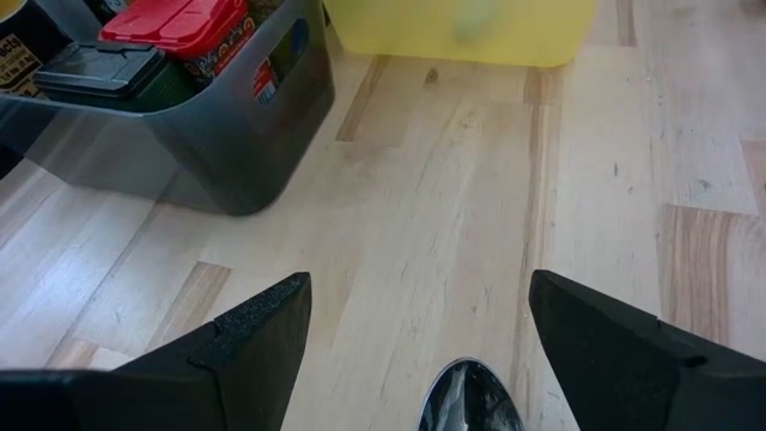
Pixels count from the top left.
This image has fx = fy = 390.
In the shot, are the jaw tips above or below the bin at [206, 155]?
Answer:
below
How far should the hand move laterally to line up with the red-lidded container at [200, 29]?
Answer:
left 9.3 centimetres
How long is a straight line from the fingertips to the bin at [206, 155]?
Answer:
12.7 centimetres
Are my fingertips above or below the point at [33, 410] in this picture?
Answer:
above
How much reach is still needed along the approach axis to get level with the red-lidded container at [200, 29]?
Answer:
9.3 centimetres
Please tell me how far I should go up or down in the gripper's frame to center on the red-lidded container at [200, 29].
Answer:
up 7.7 centimetres
